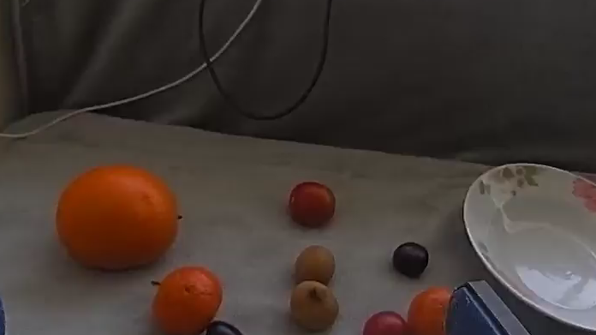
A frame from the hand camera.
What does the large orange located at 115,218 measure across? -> 7.4cm
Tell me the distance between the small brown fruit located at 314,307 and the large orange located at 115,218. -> 12.5cm
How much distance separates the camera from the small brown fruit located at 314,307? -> 28.2cm
